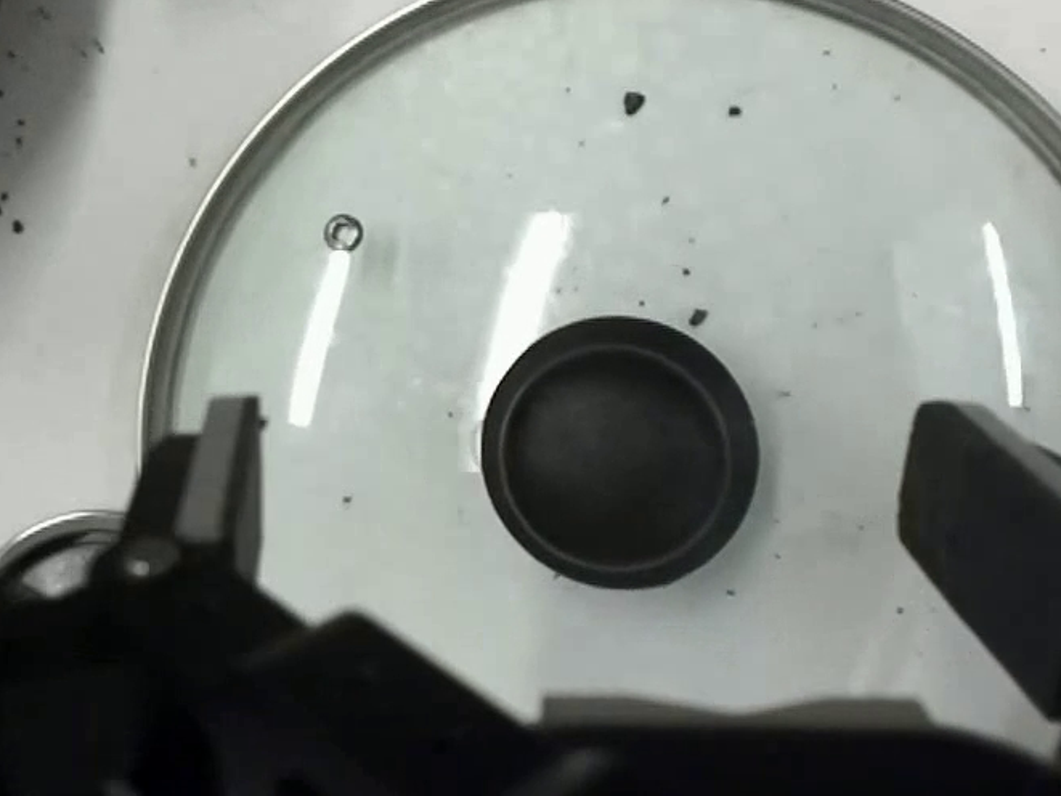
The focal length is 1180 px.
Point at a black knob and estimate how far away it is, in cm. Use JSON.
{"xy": [621, 454], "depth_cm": 24.0}
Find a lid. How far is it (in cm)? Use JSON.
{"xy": [657, 219], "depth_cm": 29.4}
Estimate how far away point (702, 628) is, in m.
0.28
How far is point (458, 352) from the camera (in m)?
0.30
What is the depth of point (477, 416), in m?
0.30
